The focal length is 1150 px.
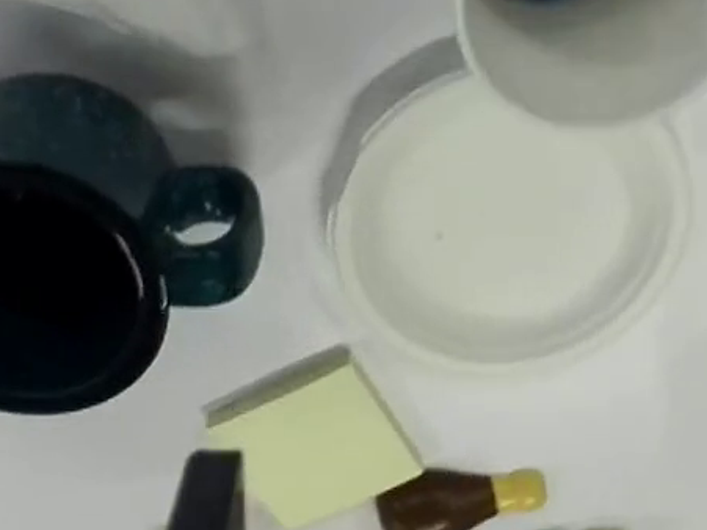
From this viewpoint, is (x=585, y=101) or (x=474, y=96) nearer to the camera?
(x=585, y=101)

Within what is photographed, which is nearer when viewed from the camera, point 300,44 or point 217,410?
point 300,44

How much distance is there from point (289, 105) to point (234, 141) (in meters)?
0.027

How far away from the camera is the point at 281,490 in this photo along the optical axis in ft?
1.815

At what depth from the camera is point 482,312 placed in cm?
51.5

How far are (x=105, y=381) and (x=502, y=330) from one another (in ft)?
0.623

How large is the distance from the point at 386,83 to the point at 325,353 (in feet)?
0.435

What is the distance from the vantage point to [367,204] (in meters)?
0.479

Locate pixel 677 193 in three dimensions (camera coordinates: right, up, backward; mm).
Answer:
(134, 29, -478)

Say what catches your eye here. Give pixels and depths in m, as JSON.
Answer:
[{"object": "blue cup", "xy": [19, 279], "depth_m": 0.435}, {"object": "white plate", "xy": [507, 223], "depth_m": 0.491}]

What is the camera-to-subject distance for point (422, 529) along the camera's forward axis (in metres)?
0.564

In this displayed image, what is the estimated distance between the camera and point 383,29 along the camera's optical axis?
0.445 metres

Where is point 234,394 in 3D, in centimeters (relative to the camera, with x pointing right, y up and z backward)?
(-5.6, -6.1, -53.3)

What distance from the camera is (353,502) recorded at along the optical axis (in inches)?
22.02

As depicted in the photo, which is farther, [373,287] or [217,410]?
[217,410]

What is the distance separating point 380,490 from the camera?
1.825ft

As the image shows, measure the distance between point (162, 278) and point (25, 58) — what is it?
114 millimetres

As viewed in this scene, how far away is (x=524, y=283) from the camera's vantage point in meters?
0.508
